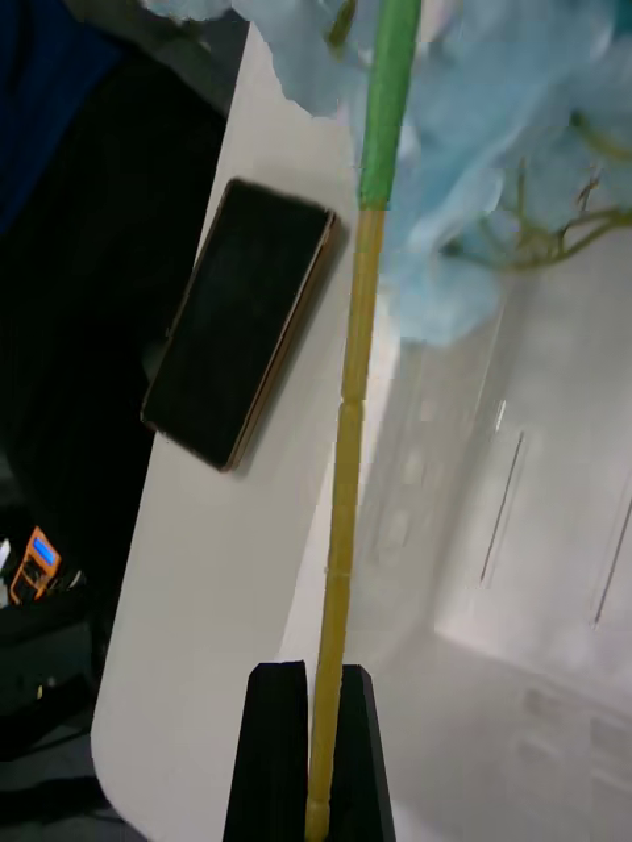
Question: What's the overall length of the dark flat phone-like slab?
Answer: 16.2 centimeters

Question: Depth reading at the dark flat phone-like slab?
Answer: 30.7 centimeters

